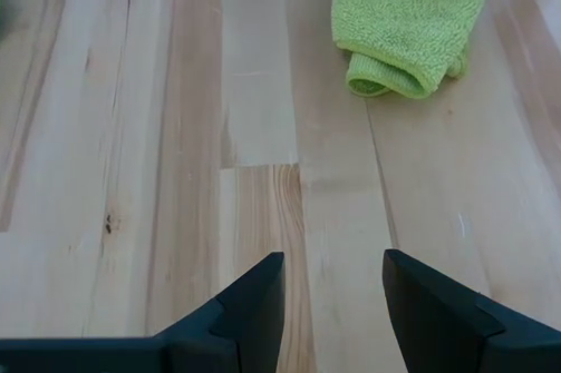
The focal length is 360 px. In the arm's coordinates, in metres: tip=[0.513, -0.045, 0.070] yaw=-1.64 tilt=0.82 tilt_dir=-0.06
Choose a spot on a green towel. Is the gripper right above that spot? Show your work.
Green towel: at (403, 35)
Where the gripper would land: (322, 310)
Offset right in the image ≈ 0.047 m
Offset up in the image ≈ 0.143 m
Image right, in the arm's axes = (cos(yaw), sin(yaw)) = (cos(-1.64), sin(-1.64)) = (-0.069, -0.998)
Image up, in the arm's axes = (-sin(yaw), cos(yaw)) = (0.998, -0.069)
Move = offset right * image right + offset up * image up = 0.047 * (-0.069, -0.998) + 0.143 * (0.998, -0.069) = (0.139, -0.057) m
Target = tip + move = (0.513, -0.045) + (0.139, -0.057) = (0.652, -0.102) m
Distance to move = sqrt(0.139^2 + (-0.057)^2) = 0.150 m
Lined up (within 0.02 m)? 0.150 >= 0.02, so no
